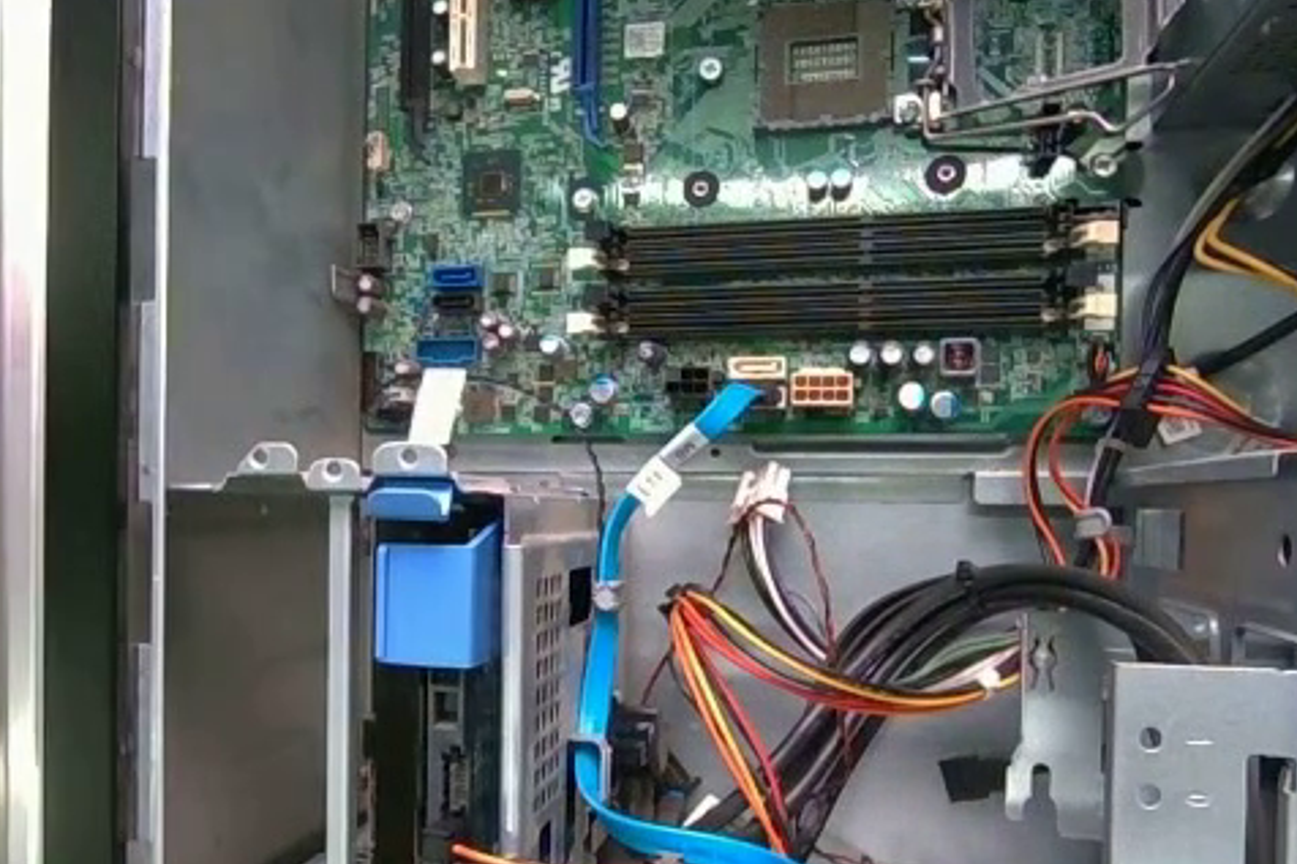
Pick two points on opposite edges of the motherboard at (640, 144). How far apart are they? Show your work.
True span ≈ 24.7 cm
Opposite edges: (366, 144), (1132, 144)
Span in the image = 1132 - 366 = 766 px
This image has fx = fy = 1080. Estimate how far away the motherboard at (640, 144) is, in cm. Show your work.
Distance = focal length · true span / span in the image = 1080 · 24.7 / 766 = 34.8 cm
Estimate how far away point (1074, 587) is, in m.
0.270
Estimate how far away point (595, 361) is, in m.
0.366
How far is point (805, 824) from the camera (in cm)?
34.7
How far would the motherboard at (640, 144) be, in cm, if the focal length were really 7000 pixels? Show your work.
Distance = focal length · true span / span in the image = 7000 · 24.7 / 766 = 225.7 cm
